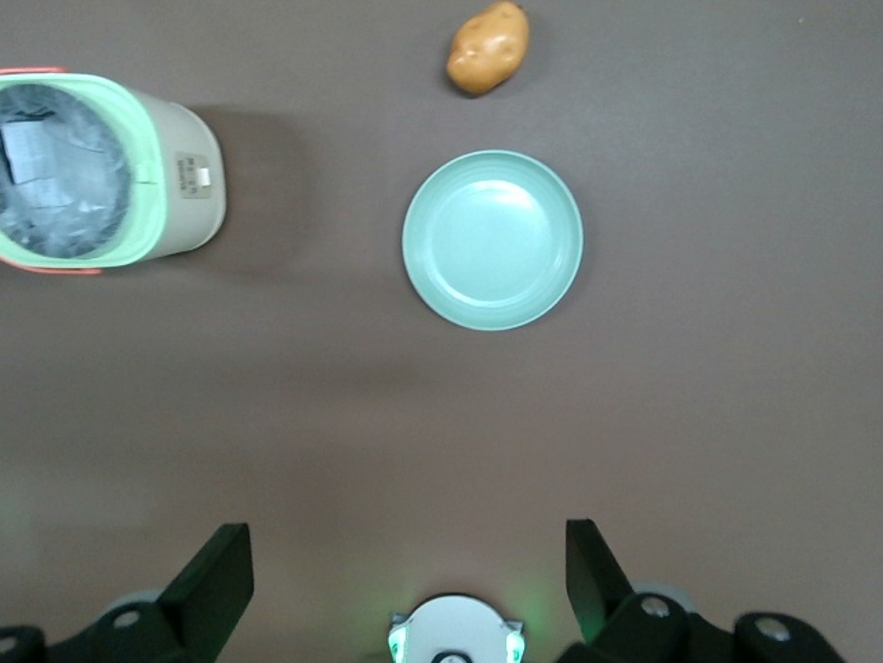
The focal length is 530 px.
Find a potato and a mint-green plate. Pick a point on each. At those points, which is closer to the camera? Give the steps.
Potato: pixel (489, 47), depth ≈ 51.7 cm
Mint-green plate: pixel (491, 238), depth ≈ 60.4 cm
Comparison: 51.7 < 60.4
Answer: potato
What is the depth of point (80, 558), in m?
0.751
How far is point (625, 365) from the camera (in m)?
0.640
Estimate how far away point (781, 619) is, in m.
0.089
